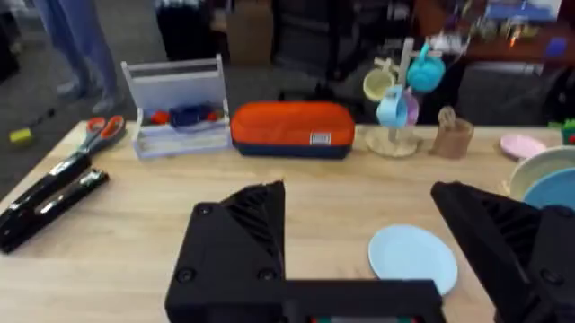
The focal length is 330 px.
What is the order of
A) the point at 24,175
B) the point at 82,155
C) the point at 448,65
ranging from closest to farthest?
the point at 82,155
the point at 448,65
the point at 24,175

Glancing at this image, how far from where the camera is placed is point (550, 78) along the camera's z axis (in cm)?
278.2

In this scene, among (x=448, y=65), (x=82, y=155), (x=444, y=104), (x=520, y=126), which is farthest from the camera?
(x=520, y=126)

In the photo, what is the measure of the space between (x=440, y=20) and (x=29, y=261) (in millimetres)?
1718

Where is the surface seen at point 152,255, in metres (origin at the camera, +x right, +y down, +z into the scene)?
(-0.188, 0.128, 0.464)

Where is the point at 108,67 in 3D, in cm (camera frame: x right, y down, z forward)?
(-128.8, -70.9, 238.6)

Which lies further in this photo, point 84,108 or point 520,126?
point 84,108

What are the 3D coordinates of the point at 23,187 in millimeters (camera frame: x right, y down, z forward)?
(-460, 39, 576)

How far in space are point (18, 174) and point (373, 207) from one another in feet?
7.617

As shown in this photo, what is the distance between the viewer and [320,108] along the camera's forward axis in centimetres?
59.3

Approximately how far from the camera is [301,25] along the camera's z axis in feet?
6.307

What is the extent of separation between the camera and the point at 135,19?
4441mm

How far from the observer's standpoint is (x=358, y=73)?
3061 mm

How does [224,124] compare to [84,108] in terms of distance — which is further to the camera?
[84,108]

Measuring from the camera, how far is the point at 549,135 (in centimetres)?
67.7

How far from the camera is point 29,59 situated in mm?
3484

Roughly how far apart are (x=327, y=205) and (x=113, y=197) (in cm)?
36.1

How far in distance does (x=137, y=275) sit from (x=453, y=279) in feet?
1.354

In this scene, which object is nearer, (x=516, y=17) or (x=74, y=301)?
(x=74, y=301)

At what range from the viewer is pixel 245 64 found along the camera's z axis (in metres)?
3.208

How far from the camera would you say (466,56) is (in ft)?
4.427

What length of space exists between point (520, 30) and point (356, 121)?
3.554ft

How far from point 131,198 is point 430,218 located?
488 mm
